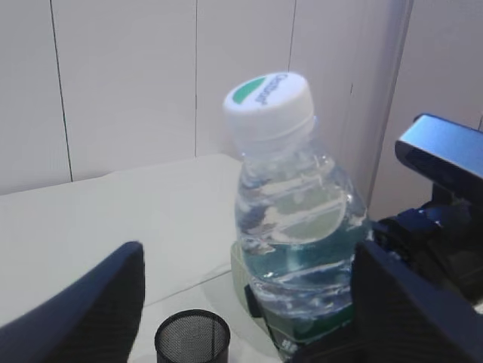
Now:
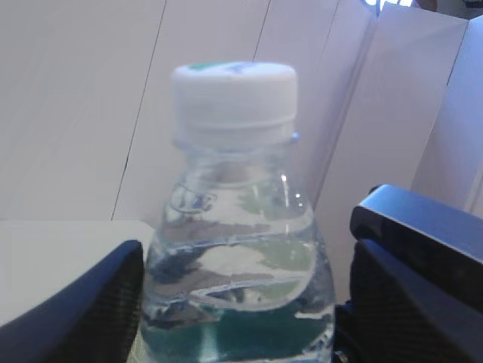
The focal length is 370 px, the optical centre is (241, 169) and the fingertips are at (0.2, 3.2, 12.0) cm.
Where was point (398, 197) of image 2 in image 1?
[434, 130]
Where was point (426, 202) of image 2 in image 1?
[459, 133]
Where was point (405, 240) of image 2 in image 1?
[440, 167]
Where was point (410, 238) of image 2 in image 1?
[443, 166]
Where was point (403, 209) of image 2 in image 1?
[439, 143]
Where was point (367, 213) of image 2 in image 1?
[406, 147]
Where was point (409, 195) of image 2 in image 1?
[447, 131]
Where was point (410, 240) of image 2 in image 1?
[444, 167]
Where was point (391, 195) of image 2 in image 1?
[429, 128]
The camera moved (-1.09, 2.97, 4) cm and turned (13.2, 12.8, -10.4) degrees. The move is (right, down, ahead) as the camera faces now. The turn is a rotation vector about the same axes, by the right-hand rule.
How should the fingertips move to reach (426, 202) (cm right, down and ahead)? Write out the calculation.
Same point in image 1: (459, 133)
Lens distortion: small
Without the rotation = (459, 133) rotated by (-13.2, -12.8, 10.4) degrees = (357, 248)
Disparity in x = 357 − 426 = -69 px
Pixels from centre = 357 − 241 = 116 px
Depth = (focal length × move right − pixels from centre × move ahead) / disparity = (370 × (-1.09) − 116 × 4) / (-69) = (-403.3 − 464) / (-69) = -867.3 / (-69) = 12.6 cm
Right of the camera = (x − centre x) × depth / focal length = (426 − 241) × 12.6 / 370 = 6.3 cm
Down from the camera = (y − centre y) × depth / focal length = (202 − 169) × 12.6 / 370 = 1.1 cm
From the fingertips = (right, down, depth) − fingertips = (6.3, 1.1, 12.6) − (0.2, 3.2, 12.0) = (6.1, -2.1, 0.6) cm
Is that point where the fingertips would close? no
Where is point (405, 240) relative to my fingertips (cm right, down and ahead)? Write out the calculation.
Same point in image 1: (440, 167)
Lens distortion: small
Without the rotation = (440, 167) rotated by (-13.2, -12.8, 10.4) degrees = (338, 277)
Disparity in x = 338 − 405 = -67 px
Pixels from centre = 338 − 241 = 97 px
Depth = (focal length × move right − pixels from centre × move ahead) / disparity = (370 × (-1.09) − 97 × 4) / (-67) = (-403.3 − 388) / (-67) = -791.3 / (-67) = 11.8 cm
Right of the camera = (x − centre x) × depth / focal length = (405 − 241) × 11.8 / 370 = 5.2 cm
Down from the camera = (y − centre y) × depth / focal length = (240 − 169) × 11.8 / 370 = 2.3 cm
From the fingertips = (right, down, depth) − fingertips = (5.2, 2.3, 11.8) − (0.2, 3.2, 12.0) = (5.0, -0.9, -0.2) cm
Is that point where the fingertips would close? maybe
